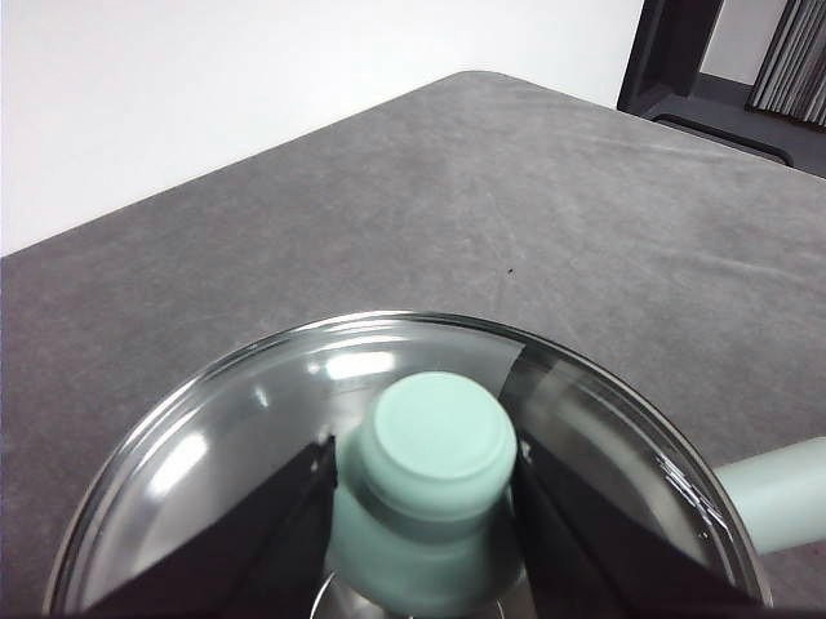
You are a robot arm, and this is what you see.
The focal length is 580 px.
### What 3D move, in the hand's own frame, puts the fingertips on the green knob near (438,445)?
Right 0.1 in / up 0.4 in / back 0.5 in.

